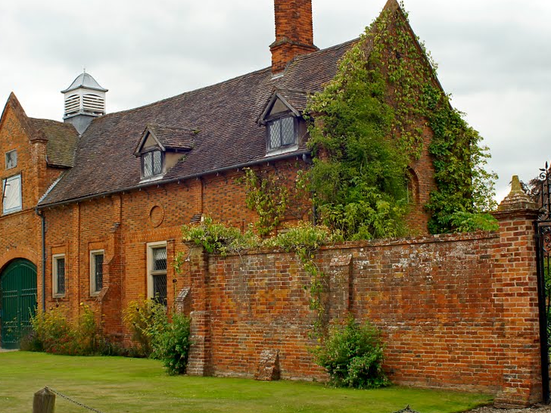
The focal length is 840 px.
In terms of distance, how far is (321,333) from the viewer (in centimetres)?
1488

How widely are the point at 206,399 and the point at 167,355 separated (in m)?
4.65

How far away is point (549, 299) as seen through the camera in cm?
1246

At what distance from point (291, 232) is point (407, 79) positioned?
27.2 ft

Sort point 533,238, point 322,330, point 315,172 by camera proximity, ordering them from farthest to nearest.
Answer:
point 315,172, point 322,330, point 533,238

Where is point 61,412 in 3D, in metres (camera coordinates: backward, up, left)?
(-12.05, -2.96, 3.07)

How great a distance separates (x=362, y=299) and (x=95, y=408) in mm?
4778

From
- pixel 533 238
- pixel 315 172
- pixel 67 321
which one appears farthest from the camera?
pixel 67 321

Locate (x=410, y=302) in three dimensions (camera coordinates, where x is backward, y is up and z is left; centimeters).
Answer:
(-1371, -157, -219)

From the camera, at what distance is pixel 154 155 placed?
2474cm

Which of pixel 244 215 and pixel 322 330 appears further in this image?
pixel 244 215

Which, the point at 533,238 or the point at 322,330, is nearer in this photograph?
the point at 533,238

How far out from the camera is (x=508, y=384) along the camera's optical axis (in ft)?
39.9

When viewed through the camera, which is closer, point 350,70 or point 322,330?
point 322,330

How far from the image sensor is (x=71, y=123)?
33.4 m

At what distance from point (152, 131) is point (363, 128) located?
733 cm

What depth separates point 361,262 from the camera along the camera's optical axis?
1443cm

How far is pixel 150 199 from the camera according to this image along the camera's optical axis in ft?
81.5

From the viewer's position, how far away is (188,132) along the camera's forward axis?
995 inches

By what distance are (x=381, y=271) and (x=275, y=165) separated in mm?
7169

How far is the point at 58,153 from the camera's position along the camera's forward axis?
30.5 m

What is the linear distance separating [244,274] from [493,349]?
5.49 meters

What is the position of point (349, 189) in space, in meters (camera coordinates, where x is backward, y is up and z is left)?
(-19.42, 0.39, -1.70)
